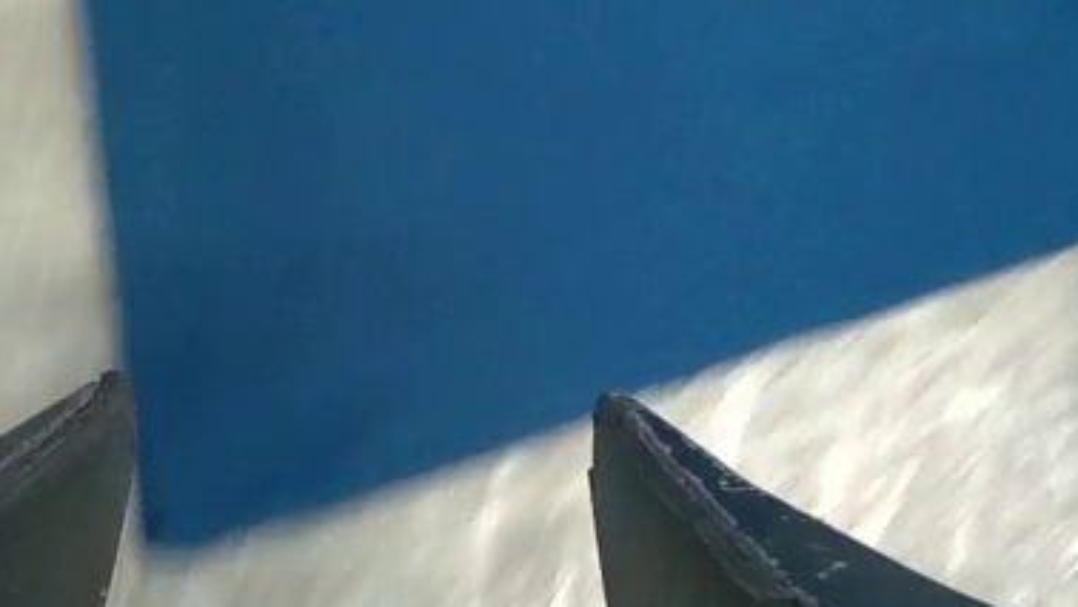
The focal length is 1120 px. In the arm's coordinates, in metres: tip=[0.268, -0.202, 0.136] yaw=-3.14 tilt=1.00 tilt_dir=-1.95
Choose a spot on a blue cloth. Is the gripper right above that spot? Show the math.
Blue cloth: at (543, 66)
Where the gripper would land: (112, 364)
Error right in the image ≈ 0.114 m
Error up in the image ≈ 0.080 m
Image right, in the arm's axes = (cos(yaw), sin(yaw)) = (cos(-3.14), sin(-3.14)) = (-1.000, -0.002)
Image up, in the arm's axes = (-sin(yaw), cos(yaw)) = (0.002, -1.000)
Move = error right × image right + error up × image up = 0.114 × (-1.000, -0.002) + 0.080 × (0.002, -1.000) = (-0.114, -0.080) m
Goal = tip + move = (0.268, -0.202) + (-0.114, -0.080) = (0.154, -0.282) m
Length of the move = √((-0.114)² + (-0.080)²) = 0.139 m
Lined up (within 0.02 m)? 0.139 ≥ 0.02, so no
